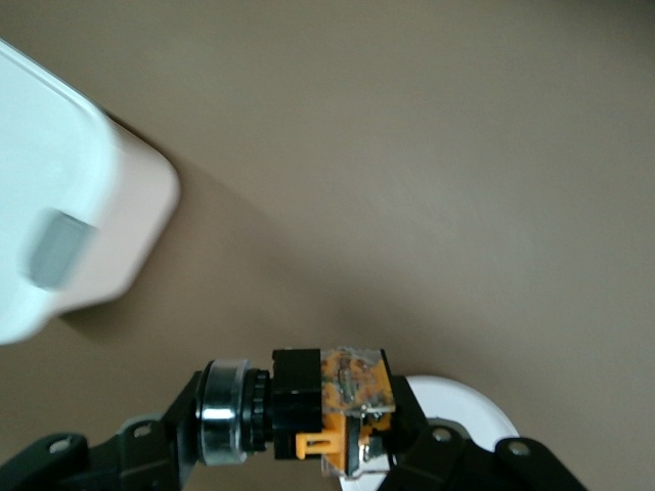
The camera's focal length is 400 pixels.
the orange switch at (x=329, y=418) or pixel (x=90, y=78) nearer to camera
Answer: orange switch at (x=329, y=418)
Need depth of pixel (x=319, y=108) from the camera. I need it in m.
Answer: 0.438
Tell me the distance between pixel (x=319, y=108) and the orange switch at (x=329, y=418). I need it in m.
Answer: 0.376
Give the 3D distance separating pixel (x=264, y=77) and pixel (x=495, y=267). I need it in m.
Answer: 0.329
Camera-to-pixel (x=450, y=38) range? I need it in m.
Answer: 0.408
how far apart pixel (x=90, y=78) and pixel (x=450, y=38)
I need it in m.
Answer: 0.444
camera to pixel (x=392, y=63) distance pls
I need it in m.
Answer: 0.422
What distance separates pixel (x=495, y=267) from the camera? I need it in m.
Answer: 0.396
